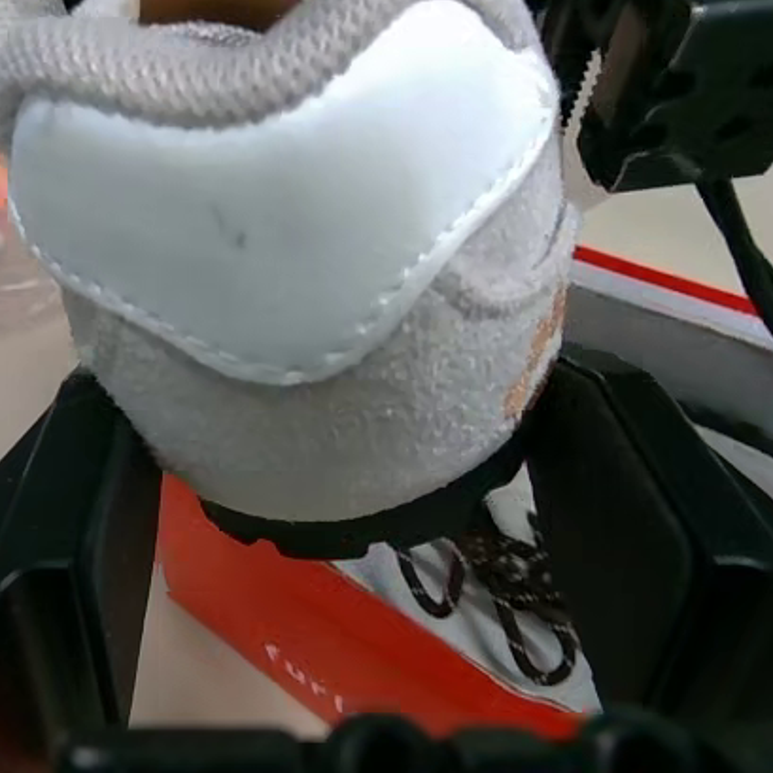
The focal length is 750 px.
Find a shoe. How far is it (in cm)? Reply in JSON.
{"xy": [265, 91], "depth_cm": 5.3}
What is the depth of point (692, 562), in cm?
6.1
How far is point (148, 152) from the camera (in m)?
0.056
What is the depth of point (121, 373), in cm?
6.9
